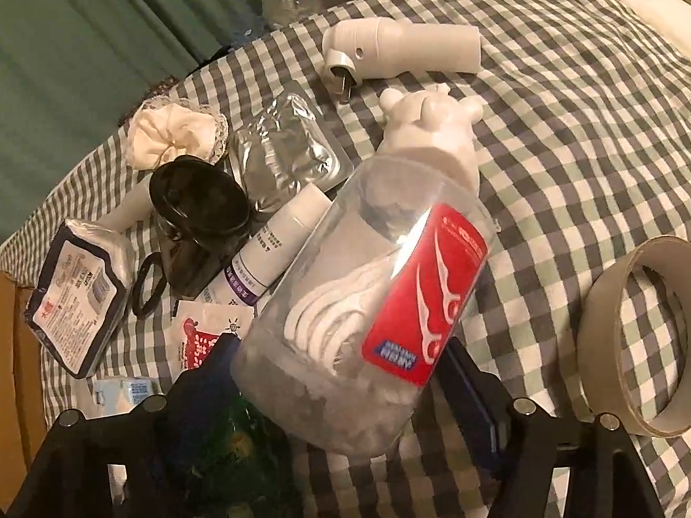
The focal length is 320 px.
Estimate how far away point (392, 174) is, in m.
0.095
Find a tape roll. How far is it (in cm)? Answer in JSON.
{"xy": [598, 357], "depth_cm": 8.4}
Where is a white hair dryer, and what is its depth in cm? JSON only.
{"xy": [362, 49], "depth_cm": 16.2}
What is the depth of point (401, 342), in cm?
8.3
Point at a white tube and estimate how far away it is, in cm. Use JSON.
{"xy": [268, 253], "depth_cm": 14.6}
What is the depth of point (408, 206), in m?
0.091
